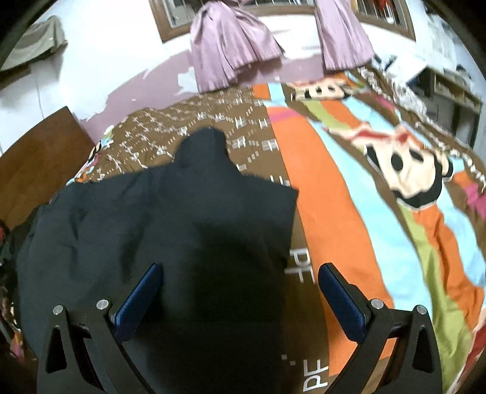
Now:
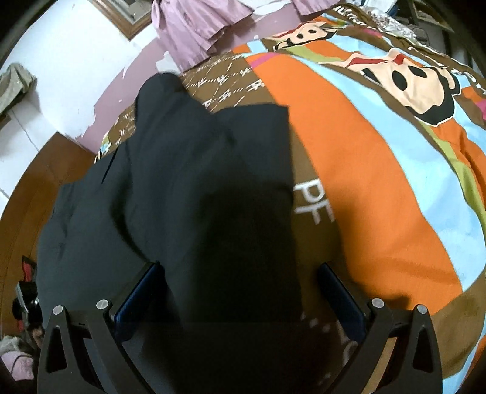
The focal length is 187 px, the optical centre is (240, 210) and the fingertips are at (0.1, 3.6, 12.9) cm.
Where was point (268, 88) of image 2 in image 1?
[281, 153]
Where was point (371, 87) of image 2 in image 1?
[368, 170]
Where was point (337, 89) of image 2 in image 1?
[339, 170]
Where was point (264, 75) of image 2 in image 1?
[280, 135]
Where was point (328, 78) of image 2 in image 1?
[334, 155]
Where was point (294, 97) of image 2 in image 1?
[303, 170]
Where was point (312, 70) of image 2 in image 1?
[322, 142]
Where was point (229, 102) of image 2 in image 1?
[243, 153]
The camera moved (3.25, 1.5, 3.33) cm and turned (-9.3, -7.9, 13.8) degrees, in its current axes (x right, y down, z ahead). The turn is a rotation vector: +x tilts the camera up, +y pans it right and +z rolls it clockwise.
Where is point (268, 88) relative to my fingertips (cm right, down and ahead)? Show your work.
Same point in image 1: (281, 153)
Lens distortion: too large to triangulate
Estimated depth ≈ 20.4 cm
Right of the camera ≈ 3.6 cm
Down from the camera ≈ -15.9 cm
From the fingertips = (right, down, depth) - fingertips = (3.6, -15.9, 20.4) - (0.1, 3.6, 12.9) = (3.5, -19.5, 7.5) cm
Between the fingers? no
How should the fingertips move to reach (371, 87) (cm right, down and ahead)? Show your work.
Same point in image 1: (368, 170)
Lens distortion: too large to triangulate
Estimated depth ≈ 15.7 cm
Right of the camera ≈ 17.2 cm
Down from the camera ≈ -16.1 cm
From the fingertips = (right, down, depth) - fingertips = (17.2, -16.1, 15.7) - (0.1, 3.6, 12.9) = (17.1, -19.7, 2.8) cm
Between the fingers? no
